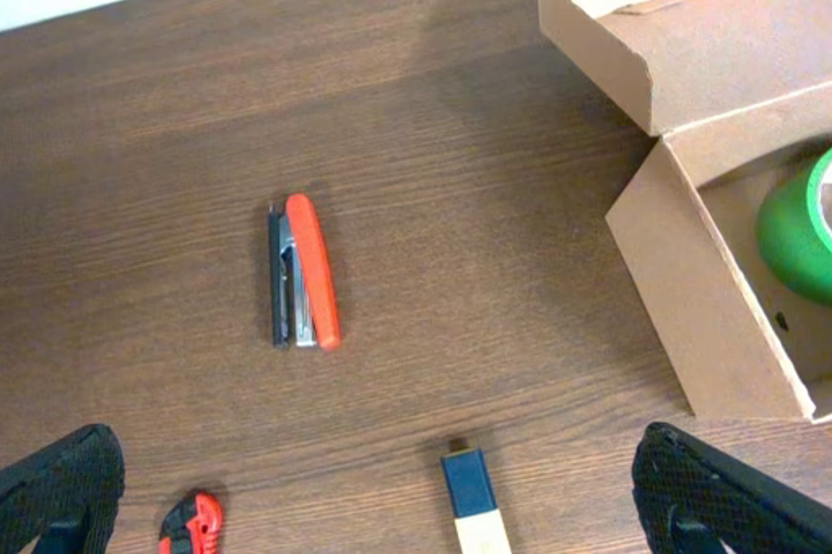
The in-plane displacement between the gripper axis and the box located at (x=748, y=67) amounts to 19 cm to the right and 4 cm up.
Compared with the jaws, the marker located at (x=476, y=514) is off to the right.
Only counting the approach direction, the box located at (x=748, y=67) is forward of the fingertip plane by 22 cm.
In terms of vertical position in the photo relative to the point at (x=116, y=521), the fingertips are further up.
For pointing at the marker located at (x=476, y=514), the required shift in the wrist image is down.
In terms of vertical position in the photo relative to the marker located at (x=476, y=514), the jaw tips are further up.
